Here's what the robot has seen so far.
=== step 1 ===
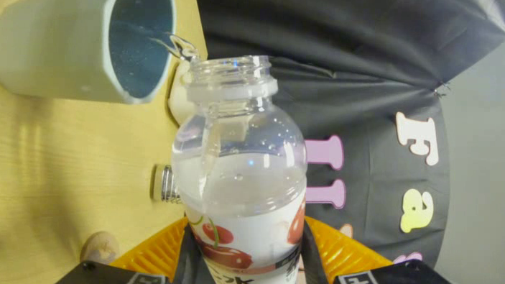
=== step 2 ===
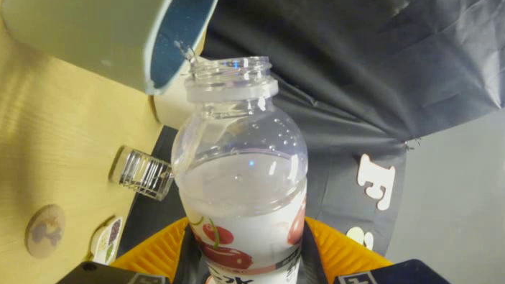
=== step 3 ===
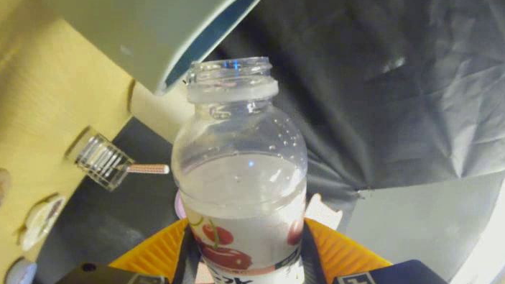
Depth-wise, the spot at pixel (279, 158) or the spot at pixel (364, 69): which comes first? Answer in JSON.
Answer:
{"value": "spot at pixel (279, 158)"}
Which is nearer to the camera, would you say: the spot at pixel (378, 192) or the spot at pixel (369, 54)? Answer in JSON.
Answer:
{"value": "spot at pixel (369, 54)"}
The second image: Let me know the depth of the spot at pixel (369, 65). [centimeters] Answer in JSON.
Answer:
{"value_cm": 88.4}
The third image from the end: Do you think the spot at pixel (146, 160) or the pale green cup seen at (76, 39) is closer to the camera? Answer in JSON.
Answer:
{"value": "pale green cup seen at (76, 39)"}
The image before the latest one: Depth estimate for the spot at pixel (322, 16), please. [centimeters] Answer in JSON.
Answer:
{"value_cm": 73.3}
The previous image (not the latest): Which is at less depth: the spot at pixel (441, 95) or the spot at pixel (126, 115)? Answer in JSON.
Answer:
{"value": "spot at pixel (126, 115)"}
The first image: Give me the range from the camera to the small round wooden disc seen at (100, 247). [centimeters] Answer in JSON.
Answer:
{"value_cm": 25.7}
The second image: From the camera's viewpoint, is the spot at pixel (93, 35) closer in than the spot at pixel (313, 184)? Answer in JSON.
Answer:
{"value": true}
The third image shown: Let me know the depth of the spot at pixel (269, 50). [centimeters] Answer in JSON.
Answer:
{"value_cm": 90.2}
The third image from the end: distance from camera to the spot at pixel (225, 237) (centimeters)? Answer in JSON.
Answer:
{"value_cm": 10.0}
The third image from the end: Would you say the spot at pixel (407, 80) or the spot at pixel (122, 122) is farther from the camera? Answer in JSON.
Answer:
{"value": "spot at pixel (407, 80)"}
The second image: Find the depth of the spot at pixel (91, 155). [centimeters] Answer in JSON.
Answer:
{"value_cm": 33.4}
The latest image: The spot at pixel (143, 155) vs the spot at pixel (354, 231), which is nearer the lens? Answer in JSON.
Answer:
{"value": "spot at pixel (143, 155)"}
